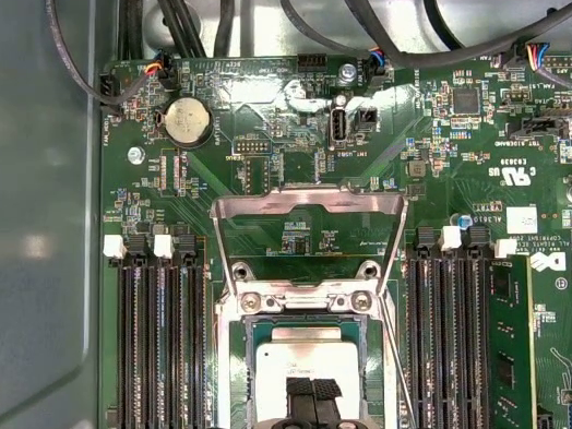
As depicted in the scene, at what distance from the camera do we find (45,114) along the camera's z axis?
0.153m

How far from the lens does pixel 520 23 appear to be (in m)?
0.207

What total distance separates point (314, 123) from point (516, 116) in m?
0.089

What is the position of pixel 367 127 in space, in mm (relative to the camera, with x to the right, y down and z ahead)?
(35, -37, 186)

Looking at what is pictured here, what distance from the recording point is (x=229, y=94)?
193mm

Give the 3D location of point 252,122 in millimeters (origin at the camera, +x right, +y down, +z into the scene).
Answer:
(-15, -41, 192)

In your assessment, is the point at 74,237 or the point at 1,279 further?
the point at 74,237

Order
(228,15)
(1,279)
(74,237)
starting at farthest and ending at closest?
(228,15), (74,237), (1,279)

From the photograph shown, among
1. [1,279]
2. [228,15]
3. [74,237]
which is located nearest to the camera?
[1,279]

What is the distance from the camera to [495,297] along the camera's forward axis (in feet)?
0.576

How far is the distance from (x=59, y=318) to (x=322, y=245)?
0.108m

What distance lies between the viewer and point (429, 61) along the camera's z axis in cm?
18.3

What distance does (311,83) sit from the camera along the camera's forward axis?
0.633 ft

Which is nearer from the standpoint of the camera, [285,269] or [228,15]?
[285,269]

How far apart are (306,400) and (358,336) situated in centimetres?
5.2

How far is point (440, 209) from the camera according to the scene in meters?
0.189

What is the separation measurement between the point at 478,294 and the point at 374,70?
0.340ft

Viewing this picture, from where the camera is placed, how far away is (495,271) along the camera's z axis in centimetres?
17.5

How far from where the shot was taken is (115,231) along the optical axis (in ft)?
0.623

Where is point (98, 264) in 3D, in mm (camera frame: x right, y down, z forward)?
(-82, 22, 187)

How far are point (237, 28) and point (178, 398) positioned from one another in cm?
17.3

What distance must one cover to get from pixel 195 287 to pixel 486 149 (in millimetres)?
141
